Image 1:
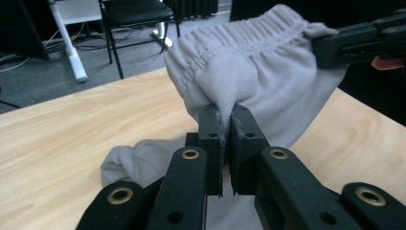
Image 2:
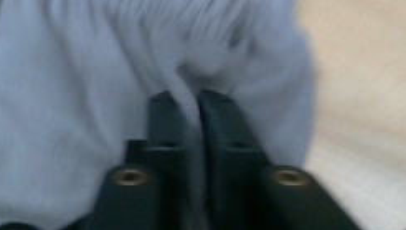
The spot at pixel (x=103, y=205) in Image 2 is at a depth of 0.061m.
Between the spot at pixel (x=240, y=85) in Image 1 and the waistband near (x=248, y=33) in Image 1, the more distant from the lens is the waistband near (x=248, y=33) in Image 1.
